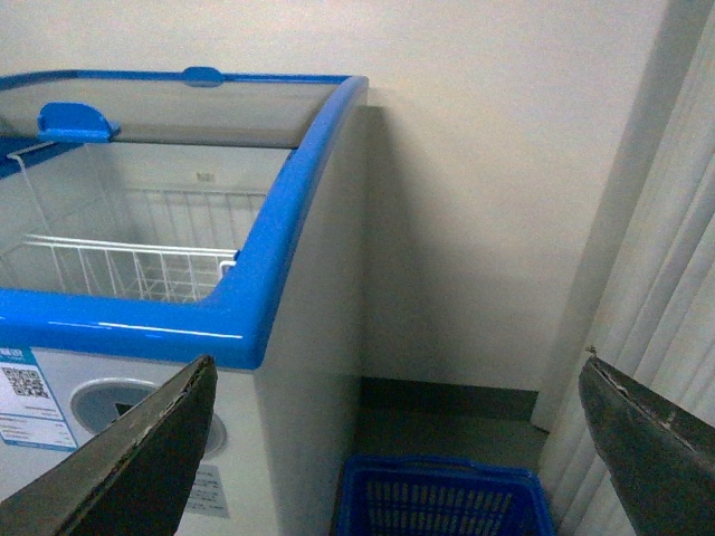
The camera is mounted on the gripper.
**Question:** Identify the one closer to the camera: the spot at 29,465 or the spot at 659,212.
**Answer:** The spot at 29,465.

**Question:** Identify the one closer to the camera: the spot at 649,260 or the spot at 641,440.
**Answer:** The spot at 641,440.

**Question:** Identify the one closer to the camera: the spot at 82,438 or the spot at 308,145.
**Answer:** The spot at 82,438.

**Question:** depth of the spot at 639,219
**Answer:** 59.1 cm.

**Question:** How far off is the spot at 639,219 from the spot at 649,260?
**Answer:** 6.8 cm.

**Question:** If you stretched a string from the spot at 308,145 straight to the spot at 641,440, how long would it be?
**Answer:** 40.7 cm.

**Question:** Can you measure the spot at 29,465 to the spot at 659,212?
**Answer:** 69.3 cm.

